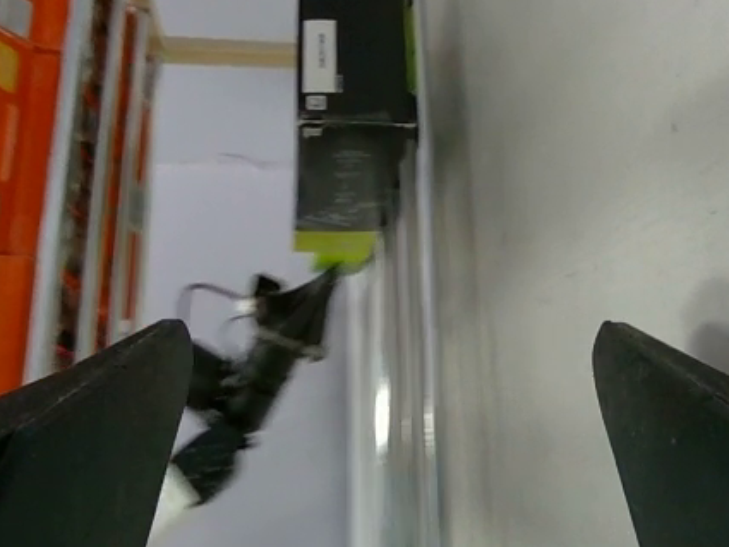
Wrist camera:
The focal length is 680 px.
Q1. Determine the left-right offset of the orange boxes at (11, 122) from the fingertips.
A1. left 16.5 cm

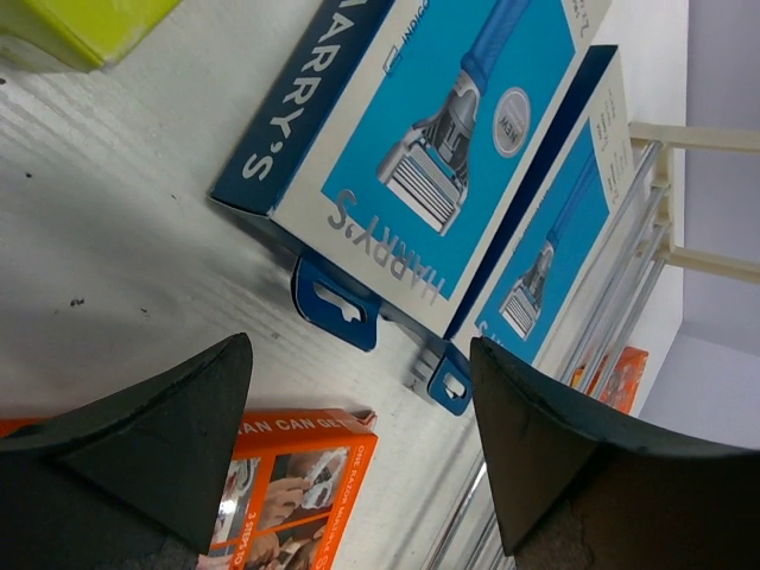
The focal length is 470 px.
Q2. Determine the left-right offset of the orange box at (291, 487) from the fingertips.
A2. left 2.7 cm

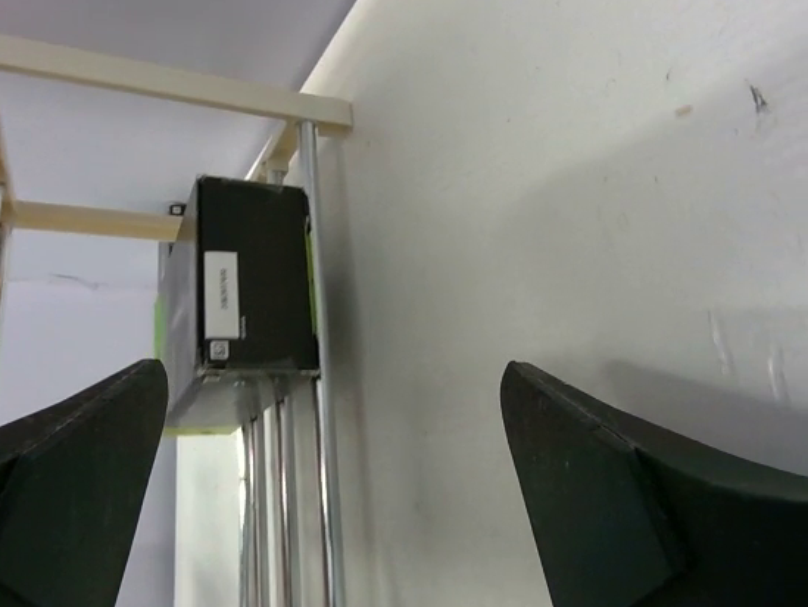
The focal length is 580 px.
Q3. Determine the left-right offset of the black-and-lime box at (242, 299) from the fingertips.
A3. left 3.8 cm

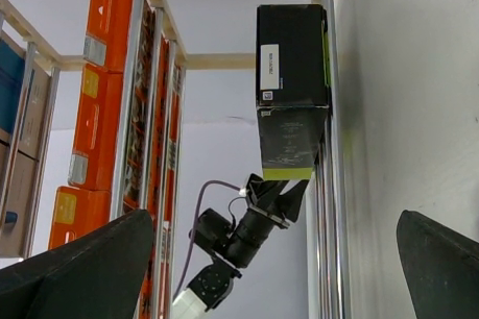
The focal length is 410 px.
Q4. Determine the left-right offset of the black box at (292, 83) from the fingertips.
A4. right 1.6 cm

